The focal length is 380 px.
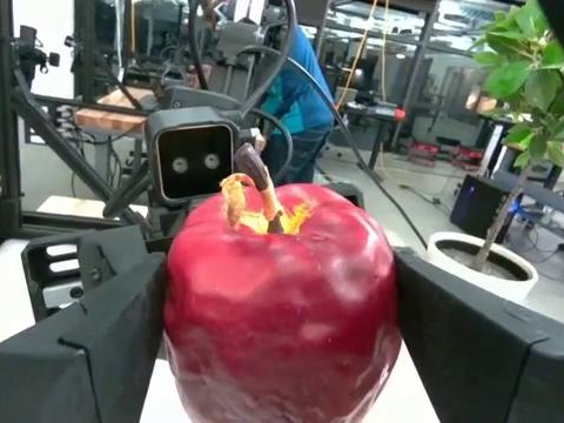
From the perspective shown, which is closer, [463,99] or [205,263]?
[205,263]

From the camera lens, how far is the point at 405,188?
425.5 centimetres

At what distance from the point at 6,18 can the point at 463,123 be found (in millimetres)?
5415

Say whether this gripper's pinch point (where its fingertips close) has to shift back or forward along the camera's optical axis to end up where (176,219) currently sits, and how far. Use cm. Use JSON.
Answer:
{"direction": "forward", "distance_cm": 9.1}

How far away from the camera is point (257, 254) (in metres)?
0.090

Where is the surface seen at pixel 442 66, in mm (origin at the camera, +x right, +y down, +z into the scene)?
(1940, -1766, 4787)

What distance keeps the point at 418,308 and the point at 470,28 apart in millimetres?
5513

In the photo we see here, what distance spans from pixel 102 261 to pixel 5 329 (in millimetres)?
359

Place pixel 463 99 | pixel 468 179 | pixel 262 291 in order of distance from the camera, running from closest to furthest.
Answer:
pixel 262 291
pixel 468 179
pixel 463 99

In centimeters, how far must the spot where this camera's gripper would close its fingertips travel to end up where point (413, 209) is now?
385.3

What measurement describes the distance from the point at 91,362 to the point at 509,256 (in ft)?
1.982

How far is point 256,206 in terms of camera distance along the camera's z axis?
0.102 m

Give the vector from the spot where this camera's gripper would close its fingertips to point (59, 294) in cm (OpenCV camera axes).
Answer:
(-10.4, 2.0, 5.8)

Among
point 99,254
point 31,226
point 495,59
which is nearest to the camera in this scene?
point 99,254

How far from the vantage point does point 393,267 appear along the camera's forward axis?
10.1 cm

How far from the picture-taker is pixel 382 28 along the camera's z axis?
4462 millimetres

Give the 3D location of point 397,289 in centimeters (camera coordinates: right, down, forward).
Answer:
(3.1, 2.1, 10.6)

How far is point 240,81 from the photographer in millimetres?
354

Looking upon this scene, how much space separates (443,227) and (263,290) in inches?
144.20

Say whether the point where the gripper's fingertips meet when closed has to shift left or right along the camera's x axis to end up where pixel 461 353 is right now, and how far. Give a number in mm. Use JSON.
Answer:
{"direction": "right", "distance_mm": 35}

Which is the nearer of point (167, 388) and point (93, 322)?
point (93, 322)

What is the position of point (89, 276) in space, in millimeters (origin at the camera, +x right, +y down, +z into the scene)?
(-83, 28, 160)

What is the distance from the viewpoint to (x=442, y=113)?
5.009 m

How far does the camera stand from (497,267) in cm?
54.9

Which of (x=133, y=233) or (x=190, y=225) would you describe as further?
(x=133, y=233)

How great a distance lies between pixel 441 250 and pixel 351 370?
1.661ft

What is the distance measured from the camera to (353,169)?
4412mm
